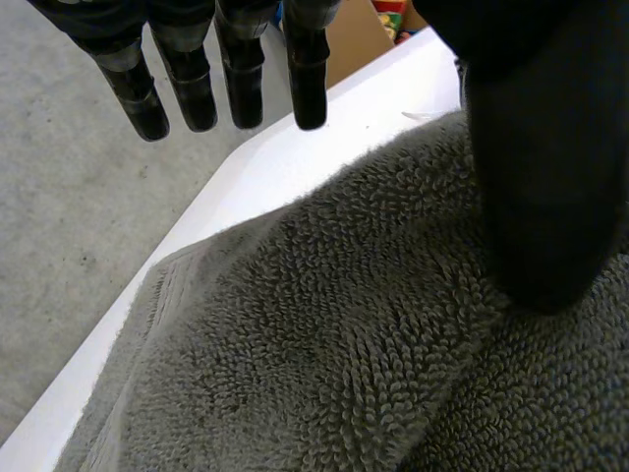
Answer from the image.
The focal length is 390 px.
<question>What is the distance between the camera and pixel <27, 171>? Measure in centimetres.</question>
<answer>About 57.3 cm</answer>
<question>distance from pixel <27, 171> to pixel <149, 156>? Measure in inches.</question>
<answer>About 8.4 in</answer>
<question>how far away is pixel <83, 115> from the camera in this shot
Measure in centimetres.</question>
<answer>About 66.5 cm</answer>
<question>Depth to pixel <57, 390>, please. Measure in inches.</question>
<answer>About 19.1 in</answer>
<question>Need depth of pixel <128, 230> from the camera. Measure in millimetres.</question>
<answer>About 671 mm</answer>
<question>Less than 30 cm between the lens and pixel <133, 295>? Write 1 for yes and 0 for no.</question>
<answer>0</answer>
